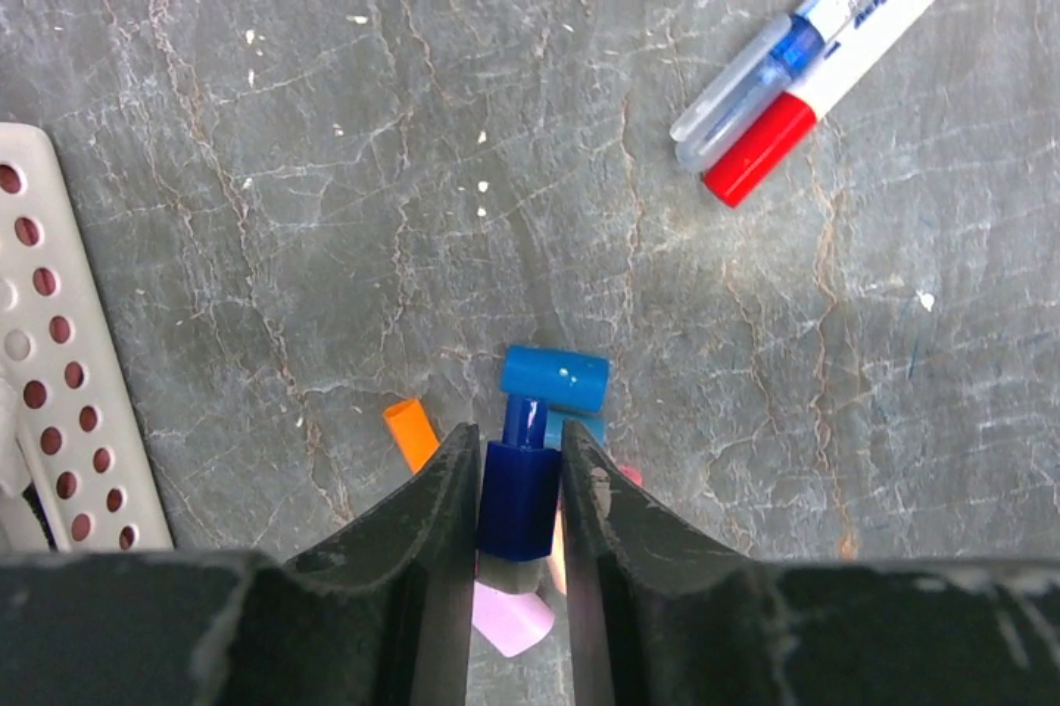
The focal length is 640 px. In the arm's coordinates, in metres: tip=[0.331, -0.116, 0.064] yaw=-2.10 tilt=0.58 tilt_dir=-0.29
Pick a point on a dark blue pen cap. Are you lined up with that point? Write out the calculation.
Dark blue pen cap: pixel (518, 508)
Spot straight below the gripper: (519, 434)
Offset right in the picture: about 0.003 m
Offset up in the picture: about -0.005 m
Picture right, in the arm's axes = (cos(yaw), sin(yaw)) = (cos(-2.10), sin(-2.10)) = (-0.505, -0.863)
Picture up, in the arm's axes = (-sin(yaw), cos(yaw)) = (0.863, -0.505)
Move = offset right * picture right + offset up * picture up = 0.003 * (-0.505, -0.863) + (-0.005) * (0.863, -0.505) = (-0.006, 0.000) m
Goal = tip + move = (0.331, -0.116) + (-0.006, 0.000) = (0.325, -0.116) m
Distance to move = sqrt((-0.006)^2 + 0.000^2) = 0.006 m
Lined up (within 0.02 m)? 0.006 < 0.02, so yes
